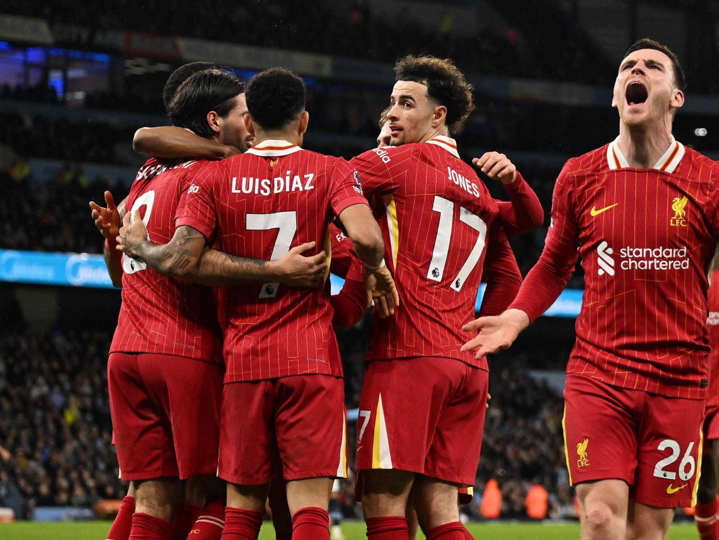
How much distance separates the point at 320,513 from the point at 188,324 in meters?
1.42

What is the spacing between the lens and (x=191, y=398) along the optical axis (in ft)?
31.4

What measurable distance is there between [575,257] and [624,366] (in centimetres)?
107

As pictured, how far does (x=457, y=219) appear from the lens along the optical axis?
984 cm

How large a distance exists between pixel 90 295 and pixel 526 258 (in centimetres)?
1362

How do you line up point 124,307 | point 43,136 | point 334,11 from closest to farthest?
1. point 124,307
2. point 43,136
3. point 334,11

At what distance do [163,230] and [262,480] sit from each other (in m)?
1.58

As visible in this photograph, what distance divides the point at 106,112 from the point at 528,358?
15174mm

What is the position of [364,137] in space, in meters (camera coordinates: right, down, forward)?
(0.15, -4.20, 67.19)

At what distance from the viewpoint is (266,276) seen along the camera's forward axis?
8.89m

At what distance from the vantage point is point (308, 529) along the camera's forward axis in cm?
863

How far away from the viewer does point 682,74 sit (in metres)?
9.52

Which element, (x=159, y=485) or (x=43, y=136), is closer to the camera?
(x=159, y=485)

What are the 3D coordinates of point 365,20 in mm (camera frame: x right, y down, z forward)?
(188, -8319, 71000)

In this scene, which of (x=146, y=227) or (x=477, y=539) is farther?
(x=477, y=539)

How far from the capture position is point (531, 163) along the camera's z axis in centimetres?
6963

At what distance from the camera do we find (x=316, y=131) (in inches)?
2606

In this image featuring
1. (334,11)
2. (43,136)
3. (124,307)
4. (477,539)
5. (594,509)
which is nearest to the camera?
(594,509)

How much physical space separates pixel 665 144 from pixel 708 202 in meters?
0.44

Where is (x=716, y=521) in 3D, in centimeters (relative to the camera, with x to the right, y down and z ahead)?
(273, 191, 1622)

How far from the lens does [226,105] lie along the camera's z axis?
34.4 feet

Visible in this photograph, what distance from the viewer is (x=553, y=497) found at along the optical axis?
150 feet
